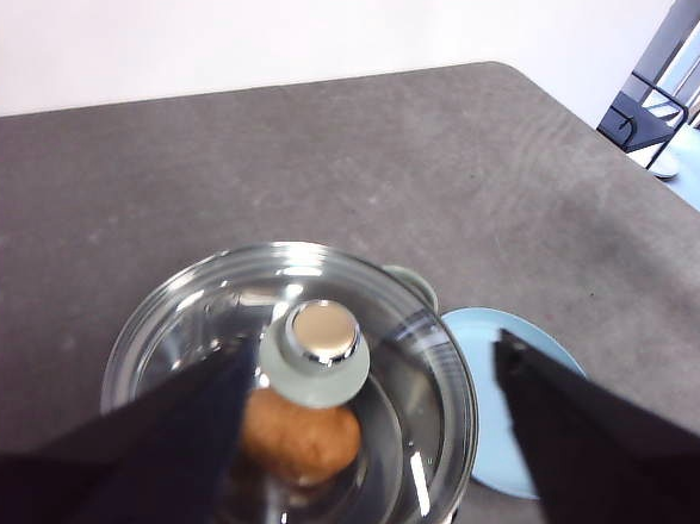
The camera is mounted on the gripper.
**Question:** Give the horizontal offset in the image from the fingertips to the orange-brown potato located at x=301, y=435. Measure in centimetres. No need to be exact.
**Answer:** left: 5 centimetres

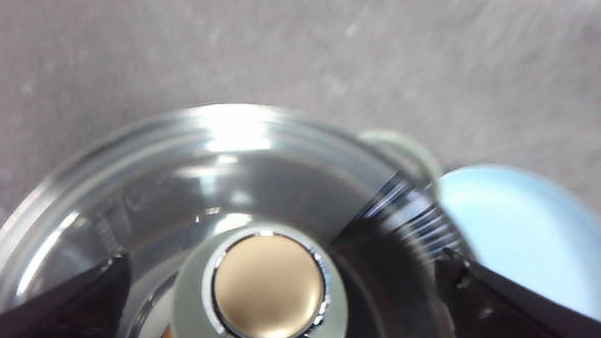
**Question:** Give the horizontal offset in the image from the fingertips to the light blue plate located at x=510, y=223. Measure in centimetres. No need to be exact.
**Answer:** right: 20 centimetres

